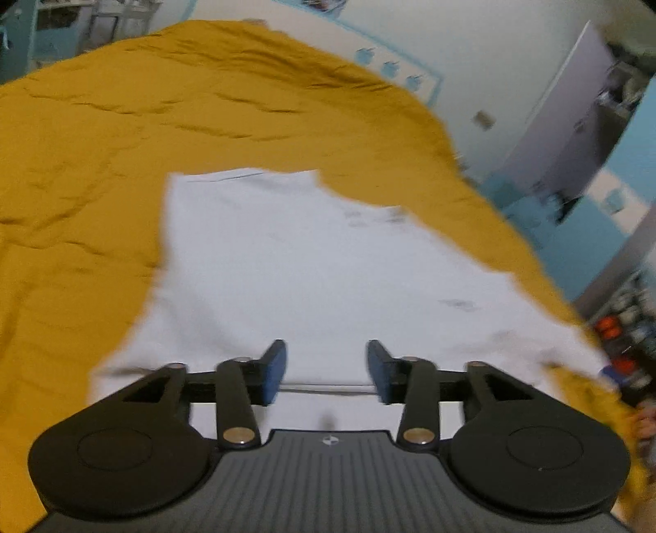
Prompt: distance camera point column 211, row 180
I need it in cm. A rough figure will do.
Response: ~32 centimeters

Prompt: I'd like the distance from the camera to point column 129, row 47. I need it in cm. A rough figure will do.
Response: ~65 centimeters

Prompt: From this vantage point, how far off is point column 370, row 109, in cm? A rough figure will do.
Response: ~126 centimeters

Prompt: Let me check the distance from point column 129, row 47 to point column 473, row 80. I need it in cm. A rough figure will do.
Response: ~192 centimeters

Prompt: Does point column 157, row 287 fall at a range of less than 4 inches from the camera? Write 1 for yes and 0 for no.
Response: 0

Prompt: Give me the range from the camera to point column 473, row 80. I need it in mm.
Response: ~1563 millimeters

